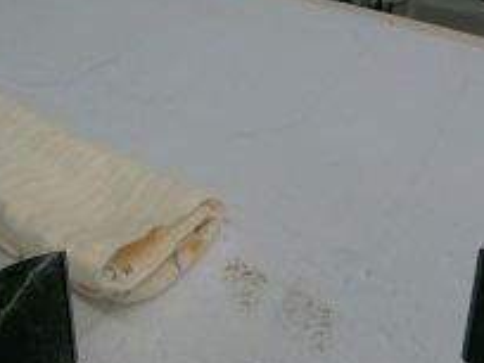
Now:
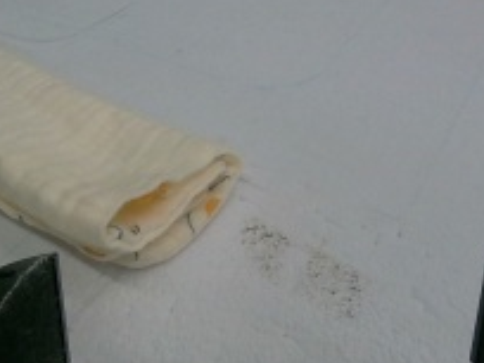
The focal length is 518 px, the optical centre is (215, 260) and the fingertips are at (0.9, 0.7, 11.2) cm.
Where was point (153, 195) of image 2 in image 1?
[144, 239]
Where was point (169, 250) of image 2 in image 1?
[157, 287]
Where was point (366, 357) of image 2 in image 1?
out of view
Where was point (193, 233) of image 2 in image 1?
[179, 271]
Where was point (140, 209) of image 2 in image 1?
[132, 251]
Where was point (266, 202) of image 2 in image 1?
[247, 243]
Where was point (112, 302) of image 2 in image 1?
[104, 335]
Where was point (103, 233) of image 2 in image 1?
[99, 275]
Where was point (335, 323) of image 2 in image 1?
[308, 356]
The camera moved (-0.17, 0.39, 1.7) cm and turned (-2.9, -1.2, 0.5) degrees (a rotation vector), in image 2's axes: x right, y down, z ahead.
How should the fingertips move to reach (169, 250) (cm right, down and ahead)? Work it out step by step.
Match in image 1: (157, 287)
Lens distortion: small, but the parallax is too slight for a reliable depth
Depth by eye ≈ 18.4 cm
Right of the camera = (x - centre x) · depth / focal length = (169 - 215) · 18.4 / 518 = -1.6 cm
Down from the camera = (y - centre y) · depth / focal length = (250 - 260) · 18.4 / 518 = -0.4 cm
Offset = (right, down, depth) - fingertips = (-1.6, -0.4, 18.4) - (0.9, 0.7, 11.2) = (-2.5, -1.1, 7.2) cm
Would closing now pinch that exact spot? no
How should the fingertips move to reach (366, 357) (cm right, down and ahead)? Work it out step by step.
Match in image 1: out of view, so can't triangulate
Depth by eye ≈ 15.8 cm
Right of the camera = (x - centre x) · depth / focal length = (366 - 215) · 15.8 / 518 = 4.6 cm
Down from the camera = (y - centre y) · depth / focal length = (357 - 260) · 15.8 / 518 = 3.0 cm
Offset = (right, down, depth) - fingertips = (4.6, 3.0, 15.8) - (0.9, 0.7, 11.2) = (3.7, 2.3, 4.6) cm
Would closing now pinch that exact spot? no
